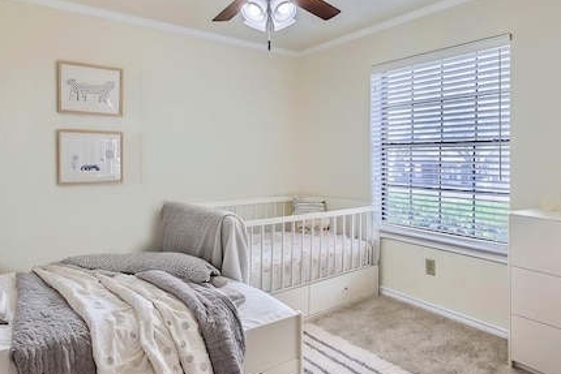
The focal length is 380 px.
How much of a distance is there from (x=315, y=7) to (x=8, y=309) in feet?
7.27

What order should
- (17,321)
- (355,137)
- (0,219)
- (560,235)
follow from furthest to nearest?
(355,137)
(0,219)
(560,235)
(17,321)

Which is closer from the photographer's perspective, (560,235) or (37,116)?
(560,235)

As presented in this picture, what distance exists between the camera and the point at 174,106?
338cm

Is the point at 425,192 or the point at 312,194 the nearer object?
the point at 425,192

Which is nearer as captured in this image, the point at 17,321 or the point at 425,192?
the point at 17,321

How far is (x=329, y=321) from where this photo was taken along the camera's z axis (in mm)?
2987

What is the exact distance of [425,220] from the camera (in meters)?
3.15

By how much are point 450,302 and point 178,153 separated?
2577 mm

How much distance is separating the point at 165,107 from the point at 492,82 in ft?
8.59

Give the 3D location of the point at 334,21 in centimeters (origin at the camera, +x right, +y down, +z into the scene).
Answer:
(47, -143, 317)

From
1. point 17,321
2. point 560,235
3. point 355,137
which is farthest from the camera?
point 355,137

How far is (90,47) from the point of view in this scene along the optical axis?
295 centimetres

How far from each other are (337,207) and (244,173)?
3.27ft

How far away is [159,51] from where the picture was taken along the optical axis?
3.27 meters

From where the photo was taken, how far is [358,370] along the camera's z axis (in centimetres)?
228

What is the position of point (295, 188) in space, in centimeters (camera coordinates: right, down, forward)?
(17, 0, 427)

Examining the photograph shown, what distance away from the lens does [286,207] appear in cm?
419

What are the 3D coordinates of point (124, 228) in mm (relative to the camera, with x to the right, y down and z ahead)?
(-1279, 332, 3186)

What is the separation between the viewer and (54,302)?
6.40 feet

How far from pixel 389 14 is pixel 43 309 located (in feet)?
10.0

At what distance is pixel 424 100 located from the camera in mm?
3044

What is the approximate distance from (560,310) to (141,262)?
2445mm
